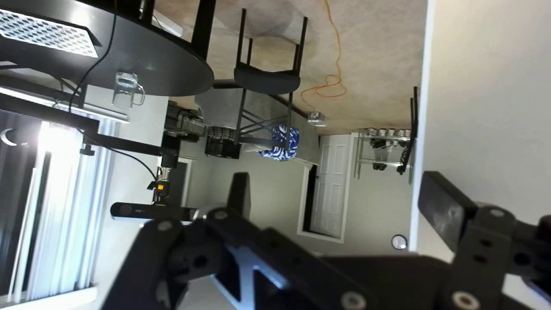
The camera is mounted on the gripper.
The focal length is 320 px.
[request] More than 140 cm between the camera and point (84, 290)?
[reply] Yes.
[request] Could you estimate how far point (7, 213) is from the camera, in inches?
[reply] Estimated at 91.9 in.
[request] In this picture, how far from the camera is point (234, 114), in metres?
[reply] It's roughly 3.267 m from the lens.
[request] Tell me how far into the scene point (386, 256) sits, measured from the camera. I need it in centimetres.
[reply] Approximately 9.7 cm.
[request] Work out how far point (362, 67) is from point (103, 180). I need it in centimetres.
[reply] Looks like 247.1 cm.
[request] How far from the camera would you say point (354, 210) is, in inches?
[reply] It's roughly 210.3 in from the lens.
